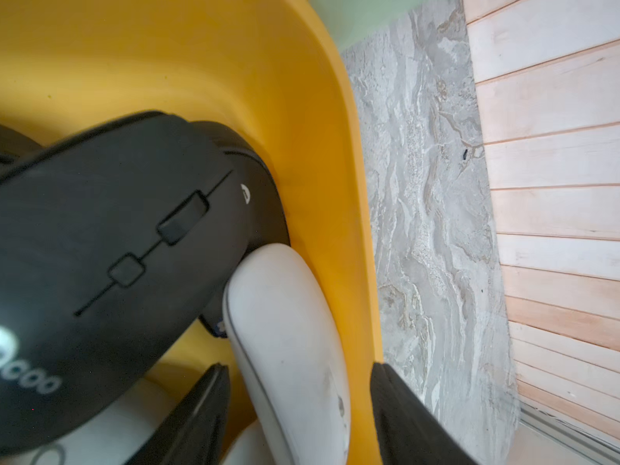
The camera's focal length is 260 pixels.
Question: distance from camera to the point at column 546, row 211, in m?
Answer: 0.345 m

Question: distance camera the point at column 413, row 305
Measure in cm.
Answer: 26.3 cm

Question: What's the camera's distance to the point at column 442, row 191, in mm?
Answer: 272 mm

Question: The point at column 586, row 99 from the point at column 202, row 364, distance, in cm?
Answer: 40.8 cm

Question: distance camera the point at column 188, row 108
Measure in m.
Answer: 0.117 m

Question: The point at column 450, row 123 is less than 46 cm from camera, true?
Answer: yes

